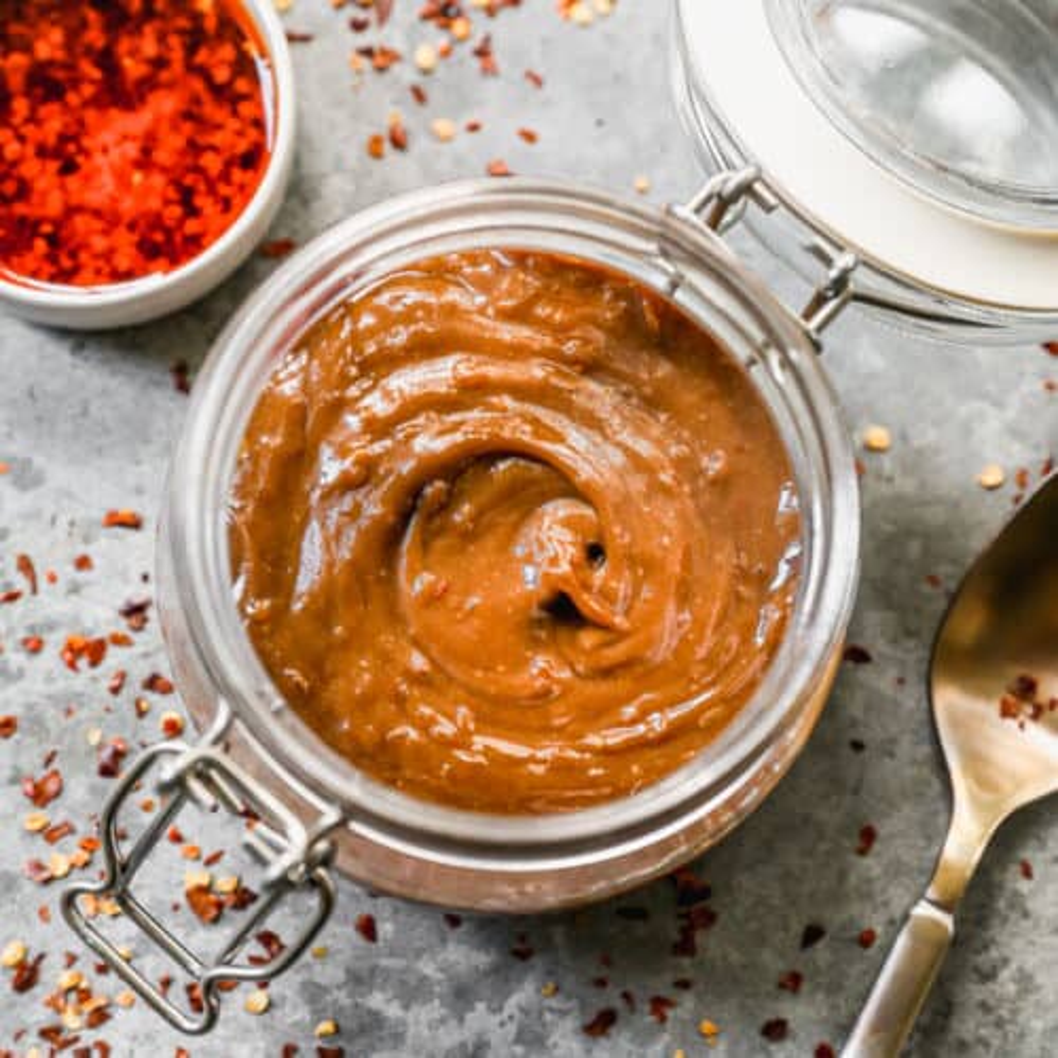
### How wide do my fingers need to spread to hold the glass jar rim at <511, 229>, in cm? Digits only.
9.4

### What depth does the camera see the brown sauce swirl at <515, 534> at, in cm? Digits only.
33.7

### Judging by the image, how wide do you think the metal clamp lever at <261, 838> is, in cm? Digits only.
3.2

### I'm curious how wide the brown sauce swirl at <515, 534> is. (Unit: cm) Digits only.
7.7

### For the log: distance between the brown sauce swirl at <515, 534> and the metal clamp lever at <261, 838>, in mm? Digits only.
55

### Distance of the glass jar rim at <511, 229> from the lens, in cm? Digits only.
34.1

